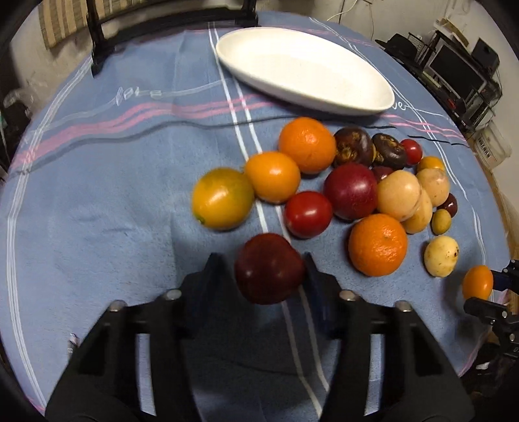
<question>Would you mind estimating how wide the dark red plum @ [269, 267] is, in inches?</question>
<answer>1.4 in</answer>
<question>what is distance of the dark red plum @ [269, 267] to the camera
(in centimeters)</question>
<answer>9.2 cm</answer>
